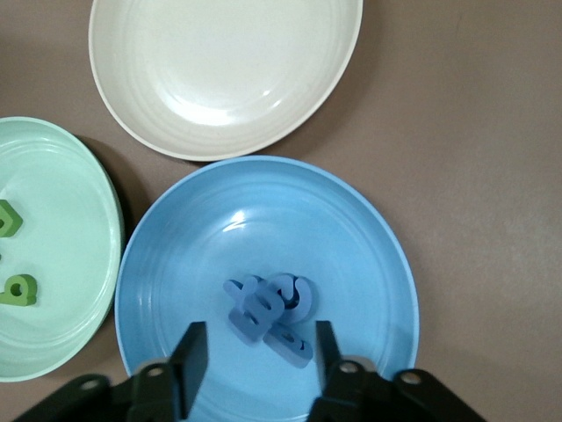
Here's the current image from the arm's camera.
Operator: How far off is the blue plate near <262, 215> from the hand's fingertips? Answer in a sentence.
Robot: The blue plate near <262, 215> is located 9.5 cm from the end effector's fingertips.
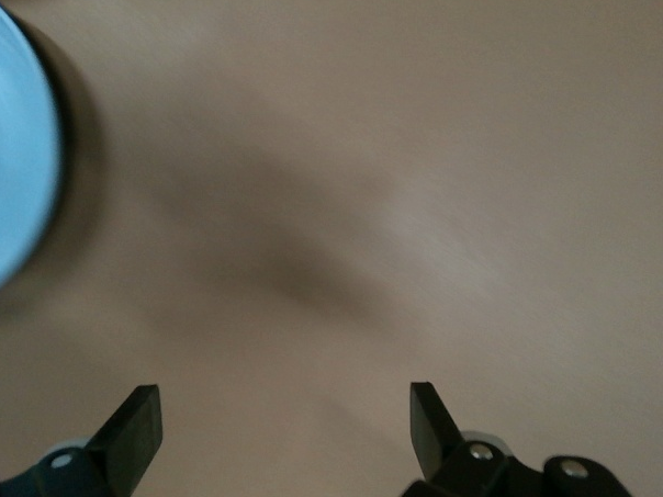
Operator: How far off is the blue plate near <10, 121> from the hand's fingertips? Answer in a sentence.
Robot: The blue plate is located 22.5 cm from the end effector's fingertips.
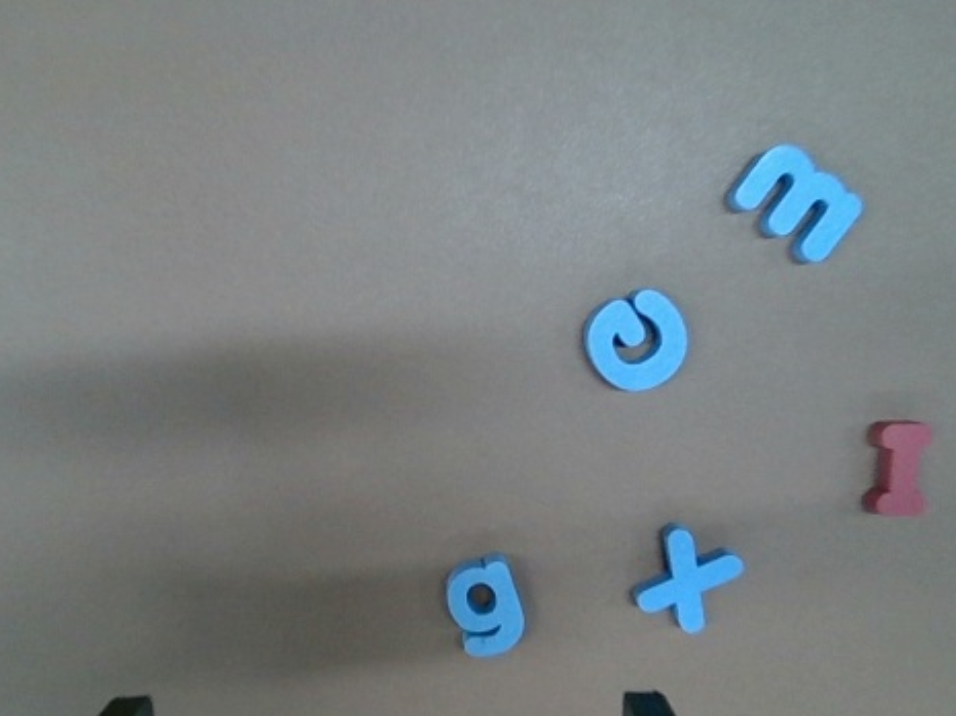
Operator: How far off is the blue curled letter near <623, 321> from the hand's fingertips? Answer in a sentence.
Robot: The blue curled letter near <623, 321> is located 14.6 cm from the end effector's fingertips.
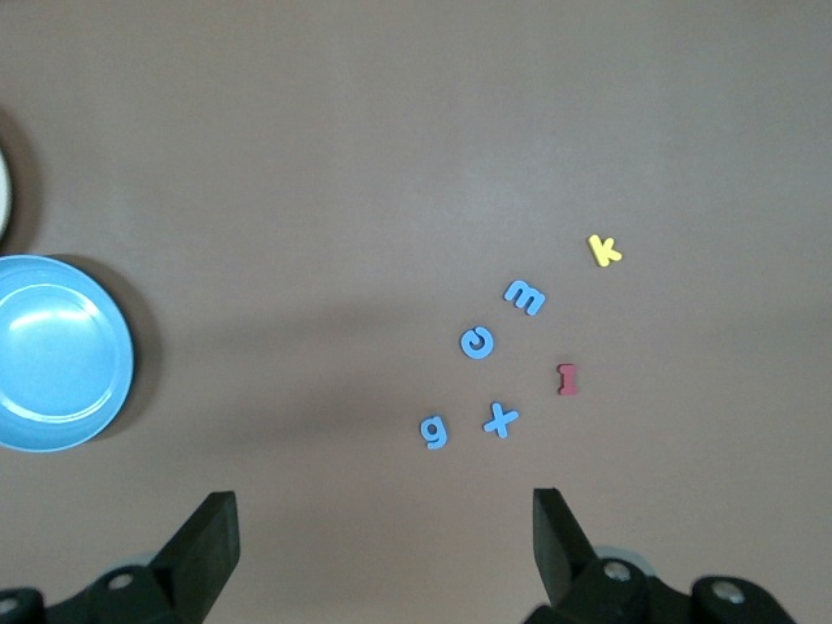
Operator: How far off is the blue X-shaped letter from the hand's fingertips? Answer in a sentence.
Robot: The blue X-shaped letter is located 36.9 cm from the end effector's fingertips.
